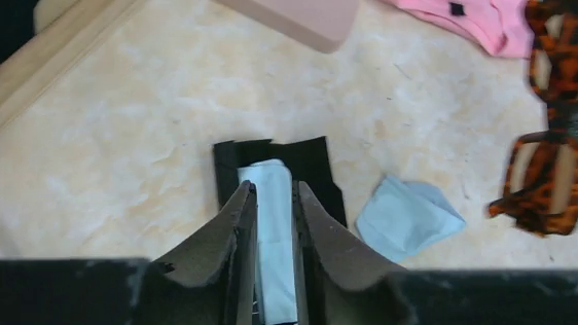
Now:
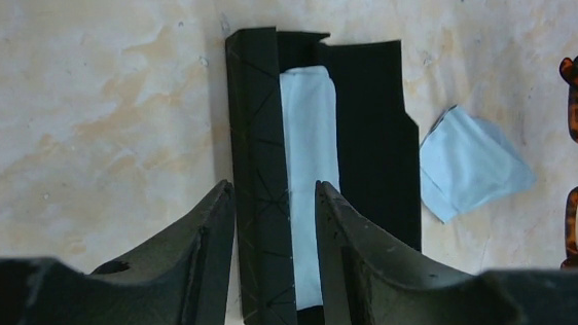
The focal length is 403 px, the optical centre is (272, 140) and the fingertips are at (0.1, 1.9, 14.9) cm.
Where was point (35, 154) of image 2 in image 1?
[104, 226]
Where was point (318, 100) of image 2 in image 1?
[273, 181]
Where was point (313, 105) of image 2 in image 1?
[270, 185]
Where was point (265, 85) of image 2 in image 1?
[230, 175]
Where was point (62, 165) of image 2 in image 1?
[118, 231]
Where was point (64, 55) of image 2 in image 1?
[119, 170]
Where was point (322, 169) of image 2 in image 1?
[280, 227]
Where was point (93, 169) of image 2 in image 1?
[135, 233]
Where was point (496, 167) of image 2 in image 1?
[427, 216]
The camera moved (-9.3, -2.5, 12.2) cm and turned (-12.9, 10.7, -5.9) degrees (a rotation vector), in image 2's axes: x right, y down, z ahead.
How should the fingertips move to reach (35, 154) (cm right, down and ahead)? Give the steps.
Match in image 1: (104, 226)
Lens distortion: small
Without the rotation = (104, 226) rotated by (12.9, -10.7, 5.9) degrees = (7, 115)
Disparity in y = 115 − 154 = -39 px
Pixels from centre = 115 − 140 = -25 px
Depth = (focal length × move down − pixels from centre × move ahead) / disparity = (403 × (-2.5) − (-25) × 12.2) / (-39) = (-1007.5 − (-305)) / (-39) = -702.5 / (-39) = 18.0 cm
Right of the camera ≈ -10.7 cm
Down from the camera ≈ 0.6 cm
Offset = (right, down, depth) − fingertips = (-10.7, 0.6, 18.0) − (0.1, 1.9, 14.9) = (-10.8, -1.3, 3.1) cm
Between the fingers? no
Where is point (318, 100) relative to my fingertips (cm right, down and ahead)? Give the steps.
Match in image 1: (273, 181)
Lens distortion: small
Without the rotation = (273, 181) rotated by (12.9, -10.7, 5.9) degrees = (197, 86)
Disparity in x = 197 − 318 = -121 px
Pixels from centre = 197 − 272 = -75 px
Depth = (focal length × move right − pixels from centre × move ahead) / disparity = (403 × (-9.3) − (-75) × 12.2) / (-121) = (-3747.9 − (-915)) / (-121) = -2832.9 / (-121) = 23.4 cm
Right of the camera = (x − centre x) × depth / focal length = (318 − 272) × 23.4 / 403 = 2.7 cm
Down from the camera = (y − centre y) × depth / focal length = (100 − 140) × 23.4 / 403 = -2.3 cm
Offset = (right, down, depth) − fingertips = (2.7, -2.3, 23.4) − (0.1, 1.9, 14.9) = (2.6, -4.2, 8.5) cm
Between the fingers? no
